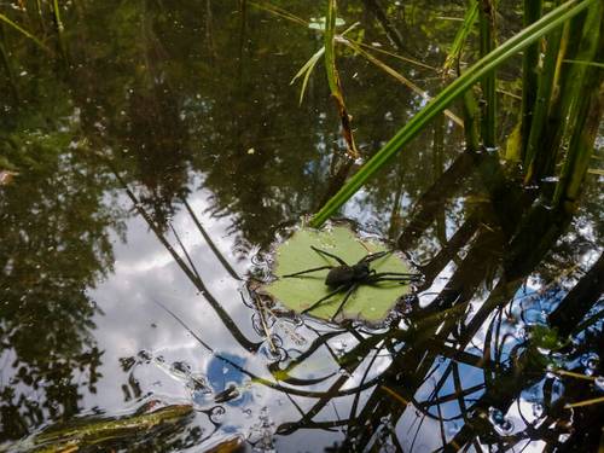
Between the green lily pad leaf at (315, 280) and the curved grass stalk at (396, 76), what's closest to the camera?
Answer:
The green lily pad leaf
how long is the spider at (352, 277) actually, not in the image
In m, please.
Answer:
0.064 m
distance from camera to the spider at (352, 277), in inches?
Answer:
16.0 in
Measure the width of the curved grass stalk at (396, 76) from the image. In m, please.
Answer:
0.004 m
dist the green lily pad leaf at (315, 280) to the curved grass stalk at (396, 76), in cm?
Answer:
22.6 cm
